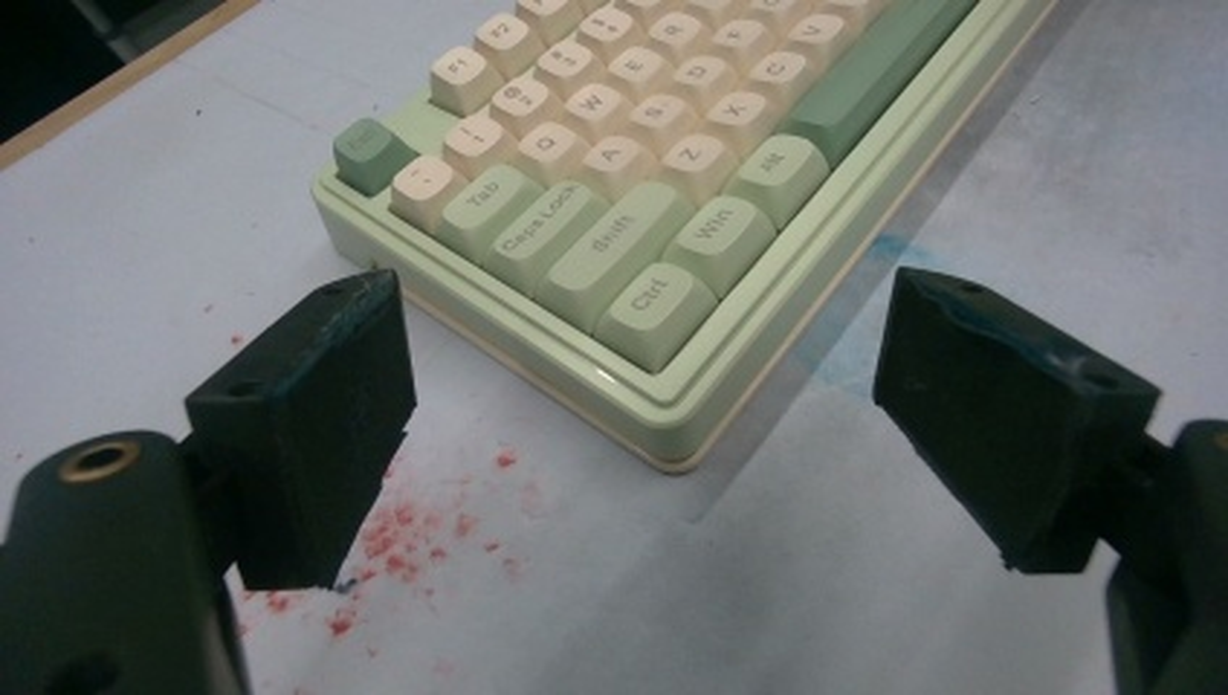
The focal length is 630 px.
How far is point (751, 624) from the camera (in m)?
0.120
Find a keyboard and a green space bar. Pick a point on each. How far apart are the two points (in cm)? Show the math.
Keyboard: at (632, 180), depth ≈ 15.8 cm
Green space bar: at (850, 97), depth ≈ 15.5 cm
Offset across the image ≈ 5.8 cm
Depth offset = 15.8 - 15.5 = 0.3 cm
Distance = √(offset across the image² + depth offset²) = √(5.8² + 0.3²) = 5.8 cm
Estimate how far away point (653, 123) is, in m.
0.164
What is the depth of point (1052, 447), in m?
0.072
